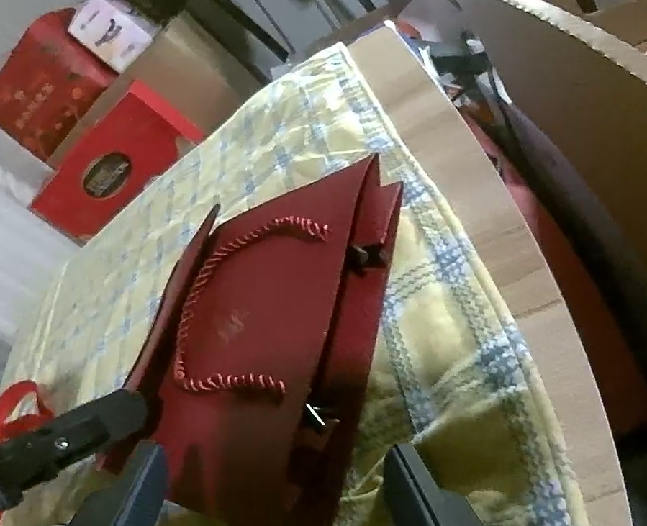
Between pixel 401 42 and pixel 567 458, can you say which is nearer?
pixel 567 458

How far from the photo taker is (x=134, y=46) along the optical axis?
708 mm

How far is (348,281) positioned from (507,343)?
0.062m

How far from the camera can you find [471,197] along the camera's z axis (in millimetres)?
166

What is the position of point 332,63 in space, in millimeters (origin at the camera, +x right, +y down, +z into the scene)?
(10, -159, 328)

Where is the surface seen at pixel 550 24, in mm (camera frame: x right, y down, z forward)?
(96, -103, 149)

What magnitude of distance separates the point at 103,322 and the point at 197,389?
21.0 cm

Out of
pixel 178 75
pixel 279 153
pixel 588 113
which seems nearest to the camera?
pixel 588 113

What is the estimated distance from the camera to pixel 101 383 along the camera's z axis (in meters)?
0.273

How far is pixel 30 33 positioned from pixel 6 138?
0.719 ft

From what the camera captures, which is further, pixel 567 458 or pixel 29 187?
pixel 29 187

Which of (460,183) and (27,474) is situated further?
(460,183)

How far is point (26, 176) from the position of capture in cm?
73.5

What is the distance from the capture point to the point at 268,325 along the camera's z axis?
158 millimetres

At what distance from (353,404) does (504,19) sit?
0.684 feet

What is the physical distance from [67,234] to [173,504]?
0.769 m

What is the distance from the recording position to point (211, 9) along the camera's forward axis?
2.790 feet

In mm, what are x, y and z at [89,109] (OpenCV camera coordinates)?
(-422, -305, 713)

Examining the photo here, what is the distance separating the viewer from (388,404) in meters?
0.131

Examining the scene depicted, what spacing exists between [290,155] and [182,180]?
0.487 ft

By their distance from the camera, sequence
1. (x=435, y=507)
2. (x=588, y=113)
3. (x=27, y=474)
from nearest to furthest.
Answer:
(x=435, y=507) → (x=27, y=474) → (x=588, y=113)

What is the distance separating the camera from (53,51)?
63.8cm

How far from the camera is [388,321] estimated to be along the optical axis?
0.149m
